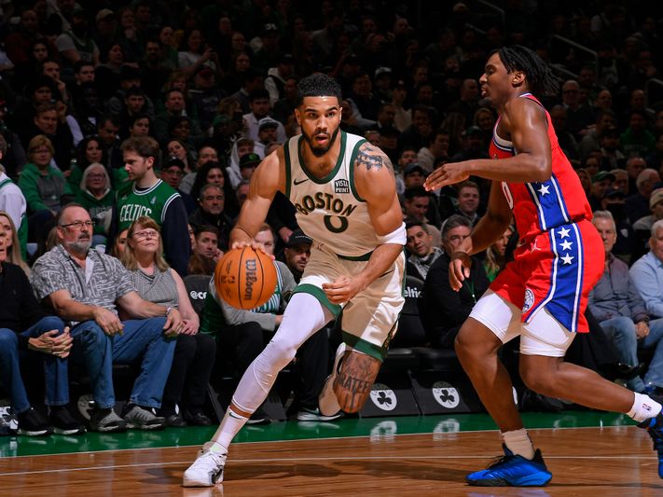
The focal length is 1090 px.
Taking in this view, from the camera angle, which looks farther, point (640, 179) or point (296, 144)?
point (640, 179)

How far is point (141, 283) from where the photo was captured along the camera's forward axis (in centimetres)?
824

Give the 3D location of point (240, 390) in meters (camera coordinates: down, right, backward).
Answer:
(0.67, -0.43, -5.19)

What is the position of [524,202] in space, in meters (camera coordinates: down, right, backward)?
(-0.22, 0.92, -5.18)

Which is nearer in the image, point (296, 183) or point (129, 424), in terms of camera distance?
point (296, 183)

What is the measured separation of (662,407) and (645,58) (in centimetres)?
1297

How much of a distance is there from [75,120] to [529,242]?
735 centimetres

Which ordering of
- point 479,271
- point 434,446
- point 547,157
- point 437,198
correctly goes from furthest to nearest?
point 437,198 > point 479,271 > point 434,446 > point 547,157

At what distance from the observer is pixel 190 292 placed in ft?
28.7

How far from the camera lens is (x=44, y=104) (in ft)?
35.2

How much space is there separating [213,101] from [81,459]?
735 centimetres

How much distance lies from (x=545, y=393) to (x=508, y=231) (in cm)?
483

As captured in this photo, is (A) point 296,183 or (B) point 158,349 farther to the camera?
(B) point 158,349

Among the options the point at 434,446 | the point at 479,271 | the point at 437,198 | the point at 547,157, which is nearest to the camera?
the point at 547,157

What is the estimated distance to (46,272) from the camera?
7.83 metres

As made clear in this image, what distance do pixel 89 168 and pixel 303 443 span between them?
3.96 m

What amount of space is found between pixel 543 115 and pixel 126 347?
3952 mm

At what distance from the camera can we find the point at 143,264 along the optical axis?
8316mm

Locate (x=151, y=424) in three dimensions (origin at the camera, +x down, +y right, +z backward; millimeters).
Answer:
(1246, -1273, -7711)

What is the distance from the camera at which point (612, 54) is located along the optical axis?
56.3 ft

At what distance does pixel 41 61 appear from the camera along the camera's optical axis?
12108mm

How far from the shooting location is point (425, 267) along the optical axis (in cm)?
976

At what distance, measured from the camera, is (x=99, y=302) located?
788 cm
